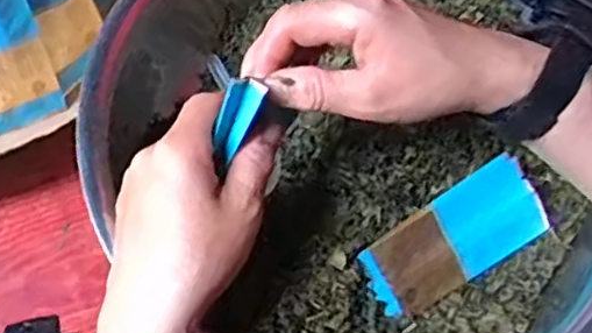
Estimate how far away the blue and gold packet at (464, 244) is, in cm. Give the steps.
Edge pixels: (373, 293), (534, 187)
True size ≈ 11.8 cm
Size in pixels = sqrt((534 - 373)^2 + (293 - 187)^2) = 193 px
Focal length ≈ 730 px
Depth = focal length * true size / size in pixels = 730 * 11.8 / 193 = 44.6 cm
